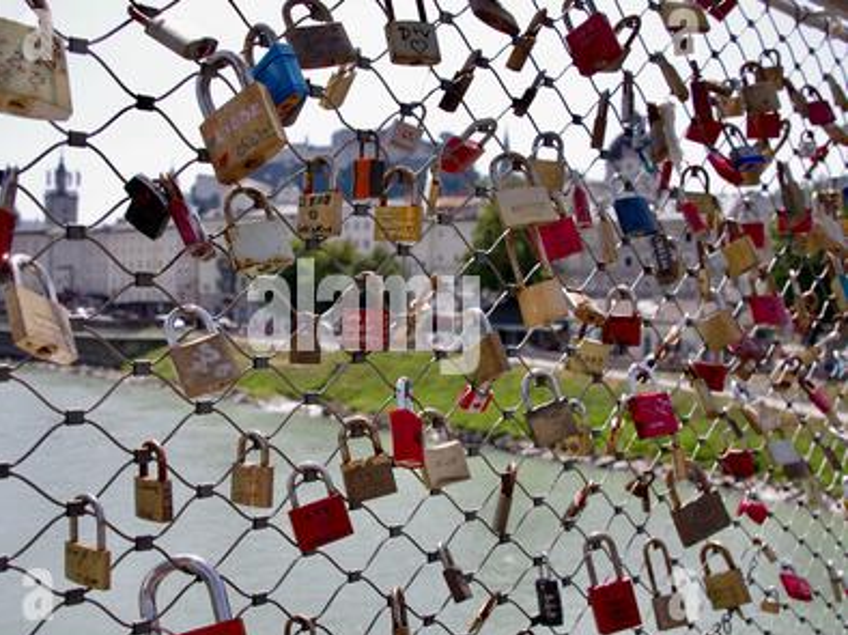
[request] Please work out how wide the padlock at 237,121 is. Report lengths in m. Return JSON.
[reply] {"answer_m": 0.043}
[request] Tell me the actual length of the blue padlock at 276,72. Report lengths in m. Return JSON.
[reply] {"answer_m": 0.059}
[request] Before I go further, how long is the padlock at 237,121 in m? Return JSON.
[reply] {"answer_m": 0.070}
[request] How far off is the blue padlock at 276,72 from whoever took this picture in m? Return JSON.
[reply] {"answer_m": 0.859}
